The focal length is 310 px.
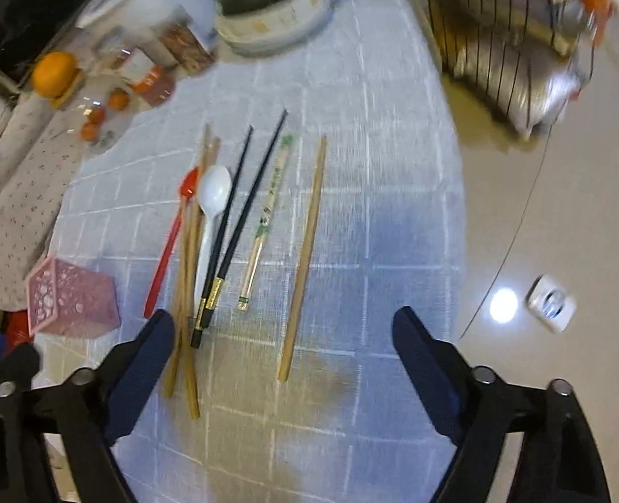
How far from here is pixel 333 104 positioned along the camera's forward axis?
1.010 feet

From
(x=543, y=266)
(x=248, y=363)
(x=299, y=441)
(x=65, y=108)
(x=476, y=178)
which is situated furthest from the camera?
(x=476, y=178)

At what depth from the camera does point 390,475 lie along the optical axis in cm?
20.1

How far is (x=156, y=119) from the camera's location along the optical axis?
0.39m

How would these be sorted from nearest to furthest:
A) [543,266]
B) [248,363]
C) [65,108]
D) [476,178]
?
[248,363], [65,108], [543,266], [476,178]

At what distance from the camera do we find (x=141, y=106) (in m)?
0.42

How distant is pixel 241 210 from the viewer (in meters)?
0.30

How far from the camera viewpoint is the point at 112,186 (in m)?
0.38

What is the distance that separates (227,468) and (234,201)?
10.85 inches

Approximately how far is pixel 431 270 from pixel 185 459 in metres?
0.30

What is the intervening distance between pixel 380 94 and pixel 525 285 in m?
0.40

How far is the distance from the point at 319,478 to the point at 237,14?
51.3cm

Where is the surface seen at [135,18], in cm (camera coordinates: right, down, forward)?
(-24.2, -33.1, 29.2)

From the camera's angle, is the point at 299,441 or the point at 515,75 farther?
the point at 515,75

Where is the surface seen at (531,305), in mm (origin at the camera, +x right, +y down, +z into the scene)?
(370, 94, 408)

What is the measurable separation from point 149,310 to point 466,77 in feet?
2.17

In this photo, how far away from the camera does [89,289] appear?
287 millimetres

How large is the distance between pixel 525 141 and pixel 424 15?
0.32 metres

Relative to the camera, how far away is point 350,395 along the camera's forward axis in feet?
0.76

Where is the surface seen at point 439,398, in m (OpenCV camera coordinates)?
(0.039, 0.043, 0.077)

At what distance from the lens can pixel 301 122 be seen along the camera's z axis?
0.31 m

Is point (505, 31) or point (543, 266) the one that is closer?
point (505, 31)

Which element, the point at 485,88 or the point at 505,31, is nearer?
the point at 505,31
